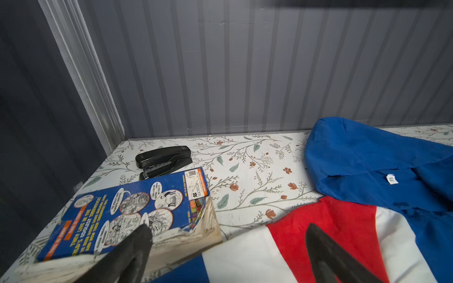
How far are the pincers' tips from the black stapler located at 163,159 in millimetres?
around 236 mm

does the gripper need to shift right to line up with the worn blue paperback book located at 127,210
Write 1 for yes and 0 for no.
0

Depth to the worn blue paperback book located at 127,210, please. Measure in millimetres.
around 218 mm

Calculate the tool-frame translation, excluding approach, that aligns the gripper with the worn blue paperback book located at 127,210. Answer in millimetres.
left by 135 mm, then down by 90 mm

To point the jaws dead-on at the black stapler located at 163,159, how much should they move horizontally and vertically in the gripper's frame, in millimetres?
left by 119 mm, then down by 76 mm

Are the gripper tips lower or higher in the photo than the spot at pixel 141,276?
higher

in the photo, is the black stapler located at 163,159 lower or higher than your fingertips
higher

